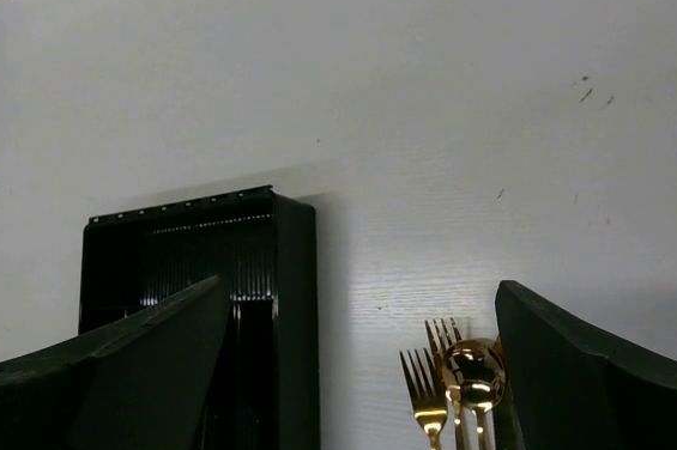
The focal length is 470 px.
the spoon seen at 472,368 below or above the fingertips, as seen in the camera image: below
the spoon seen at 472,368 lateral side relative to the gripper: right
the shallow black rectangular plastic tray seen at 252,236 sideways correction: 9.7 centimetres left
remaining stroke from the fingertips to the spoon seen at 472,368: 3.5 centimetres
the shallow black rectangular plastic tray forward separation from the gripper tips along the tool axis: 15.8 centimetres
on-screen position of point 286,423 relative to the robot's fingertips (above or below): below
